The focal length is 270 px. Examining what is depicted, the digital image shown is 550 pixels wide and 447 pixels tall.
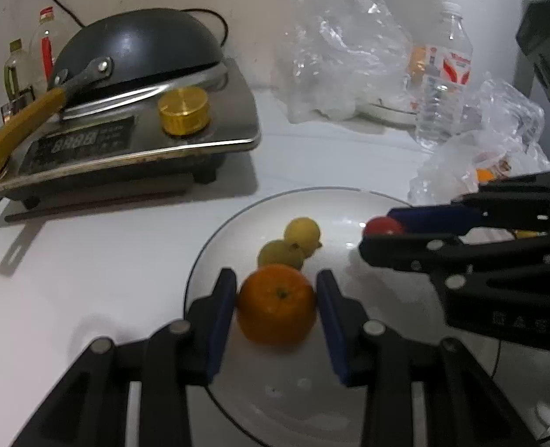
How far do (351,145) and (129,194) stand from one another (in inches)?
10.73

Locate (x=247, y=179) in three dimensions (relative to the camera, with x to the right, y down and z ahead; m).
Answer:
(-0.027, -0.044, 0.264)

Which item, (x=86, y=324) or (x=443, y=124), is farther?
(x=443, y=124)

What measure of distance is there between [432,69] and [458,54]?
47 millimetres

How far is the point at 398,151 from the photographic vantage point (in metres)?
0.327

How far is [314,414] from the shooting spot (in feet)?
0.330

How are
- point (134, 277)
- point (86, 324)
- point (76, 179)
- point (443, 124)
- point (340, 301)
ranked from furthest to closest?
point (443, 124) → point (76, 179) → point (134, 277) → point (86, 324) → point (340, 301)

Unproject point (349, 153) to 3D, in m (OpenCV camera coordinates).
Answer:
(0.091, -0.085, 0.313)

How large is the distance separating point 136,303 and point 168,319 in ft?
0.086

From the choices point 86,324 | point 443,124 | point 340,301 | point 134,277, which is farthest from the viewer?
point 443,124

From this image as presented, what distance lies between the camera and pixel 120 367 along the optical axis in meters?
0.063

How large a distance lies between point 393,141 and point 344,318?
0.341 meters

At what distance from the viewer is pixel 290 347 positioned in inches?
5.10

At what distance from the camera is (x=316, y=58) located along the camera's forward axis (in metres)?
0.316

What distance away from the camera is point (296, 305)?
10.9cm

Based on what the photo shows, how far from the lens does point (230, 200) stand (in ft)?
0.781

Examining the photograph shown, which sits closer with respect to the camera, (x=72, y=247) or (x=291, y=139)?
(x=72, y=247)

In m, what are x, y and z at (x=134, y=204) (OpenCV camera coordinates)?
(-0.133, -0.017, 0.229)

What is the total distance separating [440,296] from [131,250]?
200 mm

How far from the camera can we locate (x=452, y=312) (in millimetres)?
64

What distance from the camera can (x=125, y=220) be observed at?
8.39 inches

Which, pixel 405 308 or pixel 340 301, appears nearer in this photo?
pixel 340 301

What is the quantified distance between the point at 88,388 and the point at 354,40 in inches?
15.49
